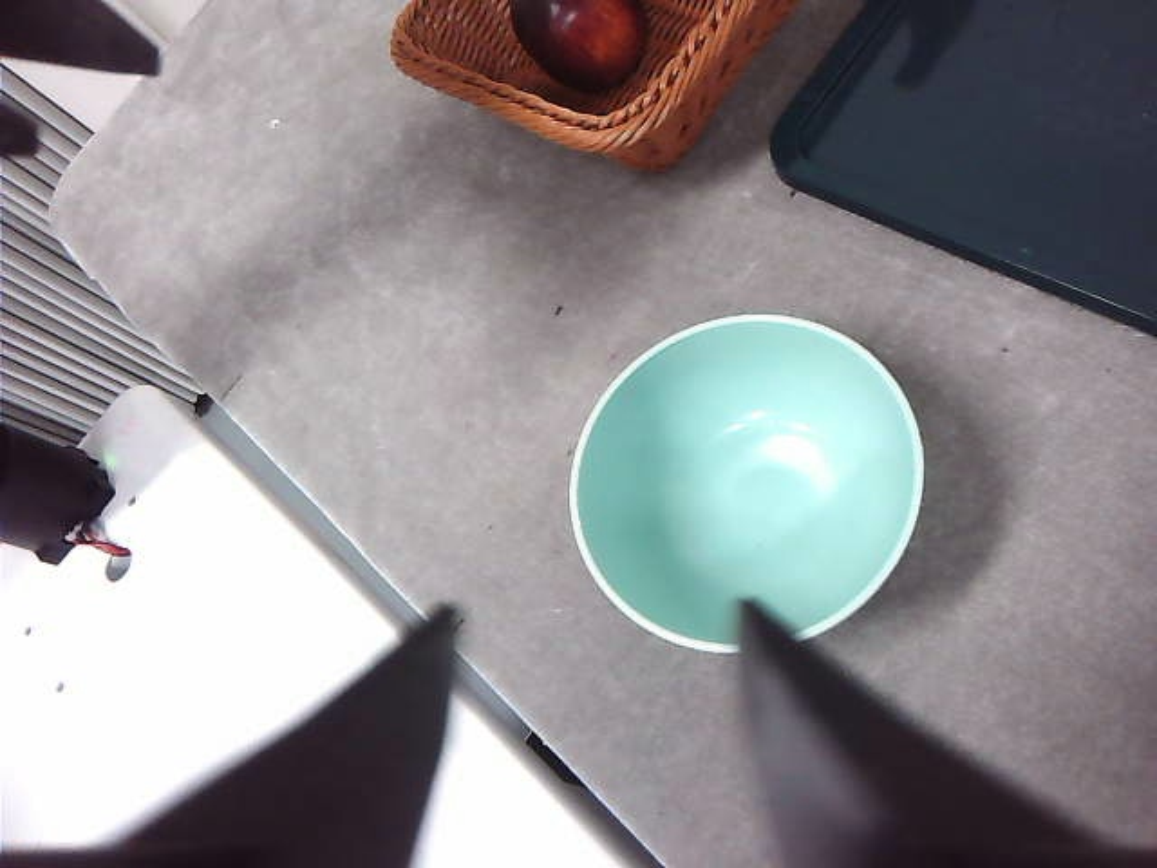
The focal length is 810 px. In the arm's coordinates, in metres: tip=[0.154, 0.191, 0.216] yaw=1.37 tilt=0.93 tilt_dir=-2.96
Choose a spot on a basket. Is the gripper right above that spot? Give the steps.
Basket: at (456, 46)
Spot straight below the gripper: (845, 754)
Offset right in the picture ≈ -0.148 m
Offset up in the picture ≈ 0.363 m
Picture right, in the arm's axes = (cos(yaw), sin(yaw)) = (cos(1.37), sin(1.37)) = (0.199, 0.980)
Picture up, in the arm's axes = (-sin(yaw), cos(yaw)) = (-0.980, 0.199)
Move = offset right × picture right + offset up × picture up = -0.148 × (0.199, 0.980) + 0.363 × (-0.980, 0.199) = (-0.385, -0.073) m
Target = tip + move = (0.154, 0.191) + (-0.385, -0.073) = (-0.231, 0.118) m
Distance to move = √((-0.385)² + (-0.073)²) = 0.392 m
Lined up (within 0.02 m)? 0.392 ≥ 0.02, so no
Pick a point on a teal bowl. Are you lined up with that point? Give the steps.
Teal bowl: at (749, 469)
Spot straight below the gripper: (845, 754)
Offset right in the picture ≈ -0.022 m
Offset up in the picture ≈ 0.108 m
Picture right, in the arm's axes = (cos(yaw), sin(yaw)) = (cos(1.37), sin(1.37)) = (0.199, 0.980)
Picture up, in the arm's axes = (-sin(yaw), cos(yaw)) = (-0.980, 0.199)
Move = offset right × picture right + offset up × picture up = -0.022 × (0.199, 0.980) + 0.108 × (-0.980, 0.199) = (-0.110, 0.000) m
Target = tip + move = (0.154, 0.191) + (-0.110, 0.000) = (0.044, 0.191) m
Distance to move = √((-0.110)² + 0.000²) = 0.110 m
Lined up (within 0.02 m)? 0.110 ≥ 0.02, so no
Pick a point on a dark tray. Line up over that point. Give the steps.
Dark tray: at (986, 127)
Spot straight below the gripper: (845, 754)
Offset right in the picture ≈ 0.092 m
Offset up in the picture ≈ 0.241 m
Picture right, in the arm's axes = (cos(yaw), sin(yaw)) = (cos(1.37), sin(1.37)) = (0.199, 0.980)
Picture up, in the arm's axes = (-sin(yaw), cos(yaw)) = (-0.980, 0.199)
Move = offset right × picture right + offset up × picture up = 0.092 × (0.199, 0.980) + 0.241 × (-0.980, 0.199) = (-0.218, 0.138) m
Target = tip + move = (0.154, 0.191) + (-0.218, 0.138) = (-0.064, 0.329) m
Distance to move = √((-0.218)² + 0.138²) = 0.258 m
Lined up to begin with (within 0.02 m)? 0.258 ≥ 0.02, so no
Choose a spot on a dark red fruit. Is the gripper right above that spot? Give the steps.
Dark red fruit: at (584, 40)
Spot straight below the gripper: (845, 754)
Offset right in the picture ≈ -0.069 m
Offset up in the picture ≈ 0.321 m
Picture right, in the arm's axes = (cos(yaw), sin(yaw)) = (cos(1.37), sin(1.37)) = (0.199, 0.980)
Picture up, in the arm's axes = (-sin(yaw), cos(yaw)) = (-0.980, 0.199)
Move = offset right × picture right + offset up × picture up = -0.069 × (0.199, 0.980) + 0.321 × (-0.980, 0.199) = (-0.328, -0.004) m
Target = tip + move = (0.154, 0.191) + (-0.328, -0.004) = (-0.174, 0.187) m
Distance to move = √((-0.328)² + (-0.004)²) = 0.328 m
Lined up (within 0.02 m)? 0.328 ≥ 0.02, so no
